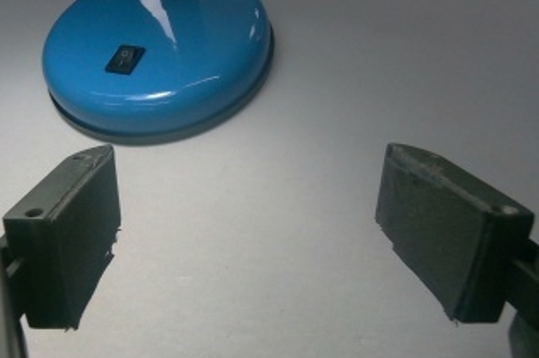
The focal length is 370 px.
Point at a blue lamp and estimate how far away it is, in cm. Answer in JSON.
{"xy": [158, 50], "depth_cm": 20.3}
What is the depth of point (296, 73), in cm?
21.7
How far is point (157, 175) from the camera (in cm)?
18.6
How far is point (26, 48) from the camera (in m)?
0.256
